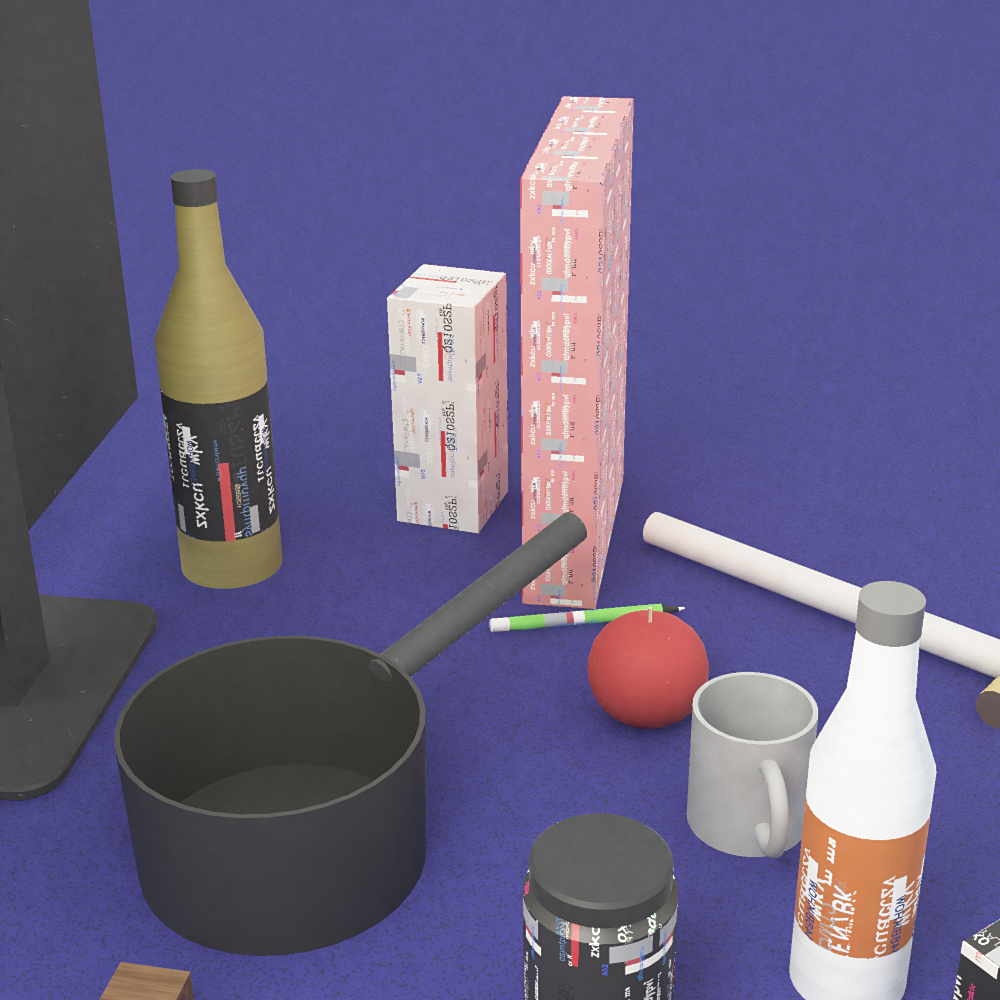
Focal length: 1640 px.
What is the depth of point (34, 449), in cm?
113.0
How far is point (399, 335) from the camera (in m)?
1.22
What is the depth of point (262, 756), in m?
1.01
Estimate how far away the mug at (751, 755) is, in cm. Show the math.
Physical span ~ 10.5 cm
Edges: (744, 855), (757, 673)
Span in pixels = sqrt((757 - 744)**2 + (855 - 673)**2) = 182 px
Depth = focal length * physical span / span in pixels = 1640 * 10.5 / 182 = 94.6 cm
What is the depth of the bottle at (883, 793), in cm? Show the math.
Physical span ~ 5.8 cm
Edges: (807, 786), (932, 799)
Span in pixels = sqrt((932 - 807)**2 + (799 - 786)**2) = 126 px
Depth = focal length * physical span / span in pixels = 1640 * 5.8 / 126 = 75.5 cm
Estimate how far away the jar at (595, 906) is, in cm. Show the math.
Physical span ~ 7.2 cm
Edges: (523, 906), (677, 906)
Span in pixels = 677 - 523 = 154 px
Depth = focal length * physical span / span in pixels = 1640 * 7.2 / 154 = 76.7 cm
